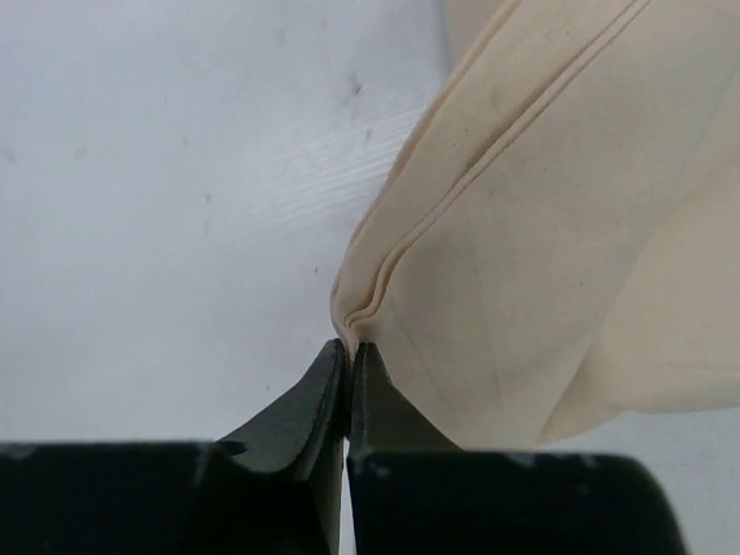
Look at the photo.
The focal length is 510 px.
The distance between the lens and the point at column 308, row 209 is 270 millimeters.
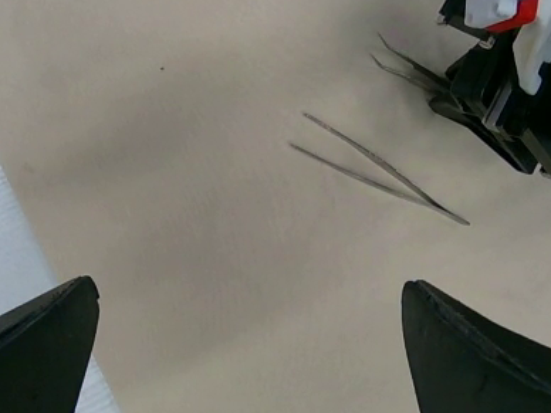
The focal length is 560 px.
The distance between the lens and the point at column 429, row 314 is 125 millimeters.
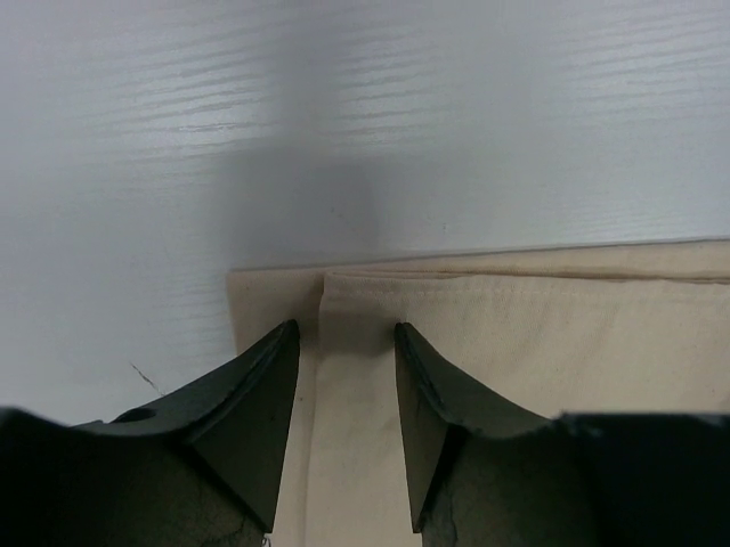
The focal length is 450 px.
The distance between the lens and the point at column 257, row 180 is 134 millimeters.
